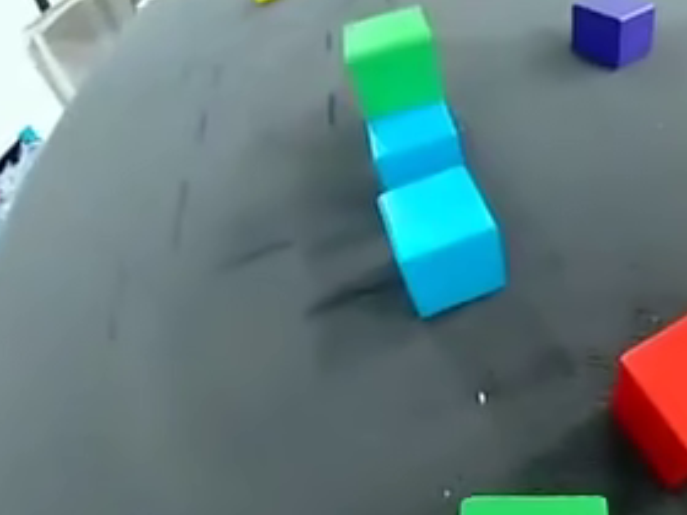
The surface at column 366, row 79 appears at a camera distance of 0.178 meters.
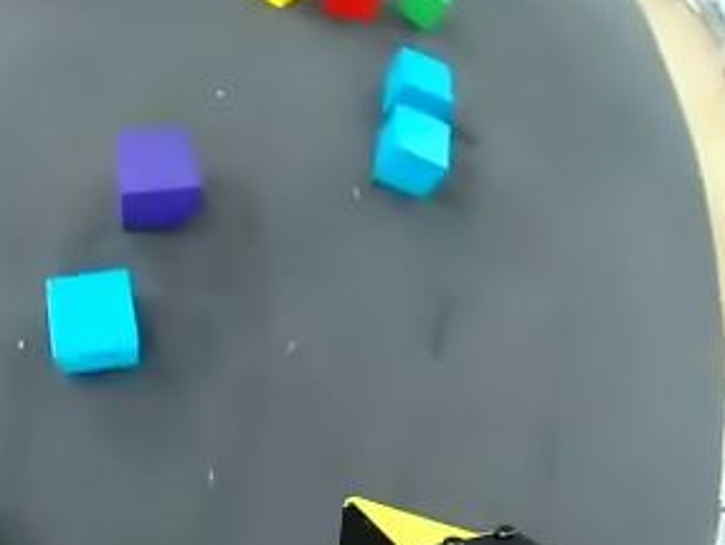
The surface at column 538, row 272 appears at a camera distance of 0.300 meters.
